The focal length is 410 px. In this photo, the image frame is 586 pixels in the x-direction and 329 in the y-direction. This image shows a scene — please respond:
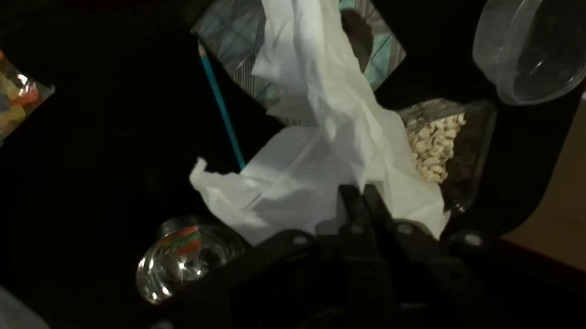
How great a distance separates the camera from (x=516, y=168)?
2.423 ft

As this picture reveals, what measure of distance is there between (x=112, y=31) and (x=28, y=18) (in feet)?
0.202

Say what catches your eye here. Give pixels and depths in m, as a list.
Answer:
- tissue [349, 140]: 0.166 m

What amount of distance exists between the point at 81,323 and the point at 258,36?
0.412m

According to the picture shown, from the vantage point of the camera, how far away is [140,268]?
0.459m

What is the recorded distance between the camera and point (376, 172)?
16.4cm

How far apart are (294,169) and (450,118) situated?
421 millimetres

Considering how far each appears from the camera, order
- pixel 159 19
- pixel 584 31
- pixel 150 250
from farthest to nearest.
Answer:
pixel 584 31, pixel 150 250, pixel 159 19

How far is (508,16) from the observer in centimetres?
50.2

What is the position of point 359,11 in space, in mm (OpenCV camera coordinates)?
(49, -113, 309)

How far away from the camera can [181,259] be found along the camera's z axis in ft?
1.535

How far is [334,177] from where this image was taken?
0.570ft

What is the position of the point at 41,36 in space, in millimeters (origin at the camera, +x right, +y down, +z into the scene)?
(-206, -105, 332)

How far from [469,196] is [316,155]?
1.627ft

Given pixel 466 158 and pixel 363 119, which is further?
pixel 466 158

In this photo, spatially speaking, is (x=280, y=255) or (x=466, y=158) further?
(x=466, y=158)

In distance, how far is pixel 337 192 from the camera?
0.161 meters

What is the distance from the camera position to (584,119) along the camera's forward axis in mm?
809
